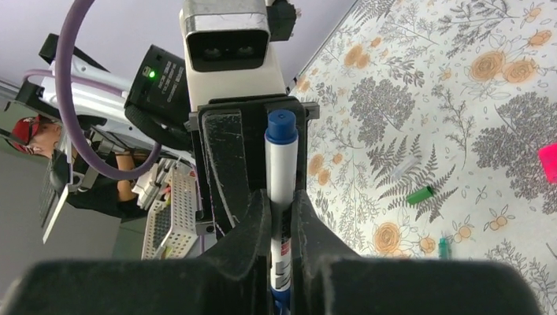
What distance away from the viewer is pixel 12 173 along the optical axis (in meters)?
2.196

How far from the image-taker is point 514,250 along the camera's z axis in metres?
0.300

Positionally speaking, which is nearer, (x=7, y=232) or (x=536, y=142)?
(x=536, y=142)

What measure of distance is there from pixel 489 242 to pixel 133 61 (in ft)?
2.588

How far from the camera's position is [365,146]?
1.693 feet

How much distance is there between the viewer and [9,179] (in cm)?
216.3

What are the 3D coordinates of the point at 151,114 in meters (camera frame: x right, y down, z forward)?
(-0.099, -0.034, 0.267)

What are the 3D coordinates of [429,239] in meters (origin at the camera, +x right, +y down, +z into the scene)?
(0.167, 0.091, 0.373)

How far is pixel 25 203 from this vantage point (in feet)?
7.079

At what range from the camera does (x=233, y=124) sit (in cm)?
18.6

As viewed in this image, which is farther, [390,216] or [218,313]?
[390,216]

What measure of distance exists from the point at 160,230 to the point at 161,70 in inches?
32.34

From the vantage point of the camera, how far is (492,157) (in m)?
0.348

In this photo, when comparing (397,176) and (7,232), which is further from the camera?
(7,232)

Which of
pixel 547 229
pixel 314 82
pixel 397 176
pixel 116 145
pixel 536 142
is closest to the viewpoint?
pixel 547 229

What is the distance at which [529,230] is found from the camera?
0.297 m

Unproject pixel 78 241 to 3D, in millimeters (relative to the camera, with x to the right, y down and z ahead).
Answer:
(-1313, 550, 2251)

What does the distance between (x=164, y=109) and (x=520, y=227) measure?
1.072 feet

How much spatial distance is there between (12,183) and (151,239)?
5.750ft

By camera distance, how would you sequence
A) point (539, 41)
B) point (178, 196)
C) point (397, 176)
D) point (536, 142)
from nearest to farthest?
point (536, 142) < point (539, 41) < point (397, 176) < point (178, 196)

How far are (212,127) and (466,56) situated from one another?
14.95 inches

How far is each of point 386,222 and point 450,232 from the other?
87mm

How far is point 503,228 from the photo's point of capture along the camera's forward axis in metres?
0.315
